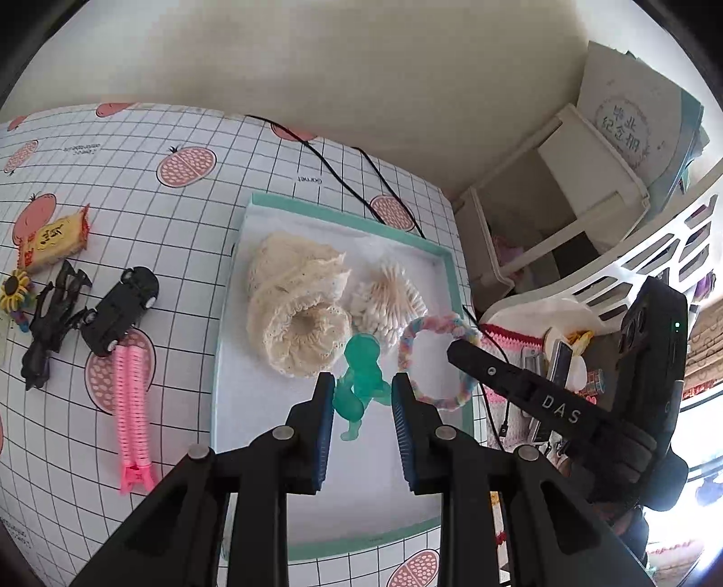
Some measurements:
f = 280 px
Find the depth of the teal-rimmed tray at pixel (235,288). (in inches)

8.3 in, roughly.

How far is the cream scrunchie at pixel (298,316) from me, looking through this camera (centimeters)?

It's about 21.6 cm away.

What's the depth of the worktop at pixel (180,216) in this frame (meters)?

It's roughly 0.209 m from the lens.

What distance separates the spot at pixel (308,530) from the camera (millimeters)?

168 mm, roughly.

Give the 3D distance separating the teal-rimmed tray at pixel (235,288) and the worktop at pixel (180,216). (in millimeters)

Looks like 95 mm.

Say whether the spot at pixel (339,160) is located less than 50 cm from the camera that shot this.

Yes.

